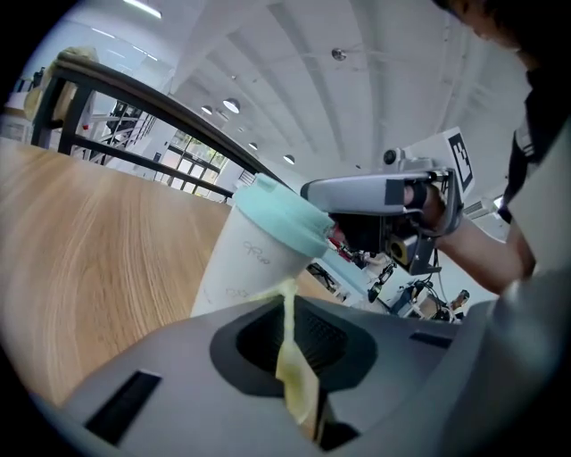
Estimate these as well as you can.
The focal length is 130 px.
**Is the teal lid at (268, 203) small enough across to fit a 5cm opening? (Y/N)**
Y

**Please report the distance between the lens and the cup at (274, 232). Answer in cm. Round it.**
about 8cm

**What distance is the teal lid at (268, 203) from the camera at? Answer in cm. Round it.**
about 8cm

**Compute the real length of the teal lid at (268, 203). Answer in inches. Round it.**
about 3in

